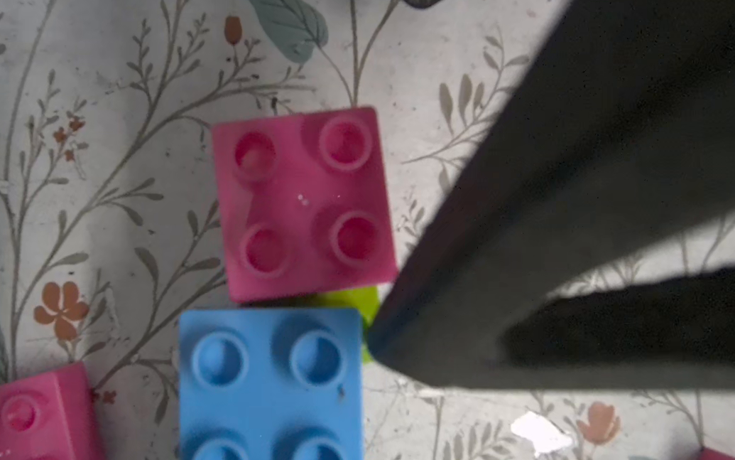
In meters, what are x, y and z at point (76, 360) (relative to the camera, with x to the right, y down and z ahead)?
(-0.086, 0.036, 0.127)

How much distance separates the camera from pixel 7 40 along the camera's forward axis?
134 mm

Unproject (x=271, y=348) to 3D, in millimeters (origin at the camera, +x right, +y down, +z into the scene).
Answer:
(-17, 19, 80)

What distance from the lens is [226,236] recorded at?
0.084 metres

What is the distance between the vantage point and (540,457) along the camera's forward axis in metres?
0.151

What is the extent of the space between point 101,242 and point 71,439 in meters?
0.052

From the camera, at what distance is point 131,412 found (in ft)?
0.422

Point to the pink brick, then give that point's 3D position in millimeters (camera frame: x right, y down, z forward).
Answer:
[303,204], at (-12, -4, 87)

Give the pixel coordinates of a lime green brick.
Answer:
(354, 303)

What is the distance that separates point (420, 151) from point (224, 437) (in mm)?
106

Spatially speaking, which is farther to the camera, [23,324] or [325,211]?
[23,324]

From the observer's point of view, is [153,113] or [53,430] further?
[153,113]

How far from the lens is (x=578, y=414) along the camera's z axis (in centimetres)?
15.5

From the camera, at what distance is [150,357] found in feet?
0.432

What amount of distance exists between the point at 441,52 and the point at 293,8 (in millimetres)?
48

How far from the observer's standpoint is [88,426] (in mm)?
120

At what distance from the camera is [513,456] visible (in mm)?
149

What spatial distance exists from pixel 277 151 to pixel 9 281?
101 millimetres

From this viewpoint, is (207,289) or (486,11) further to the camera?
(486,11)
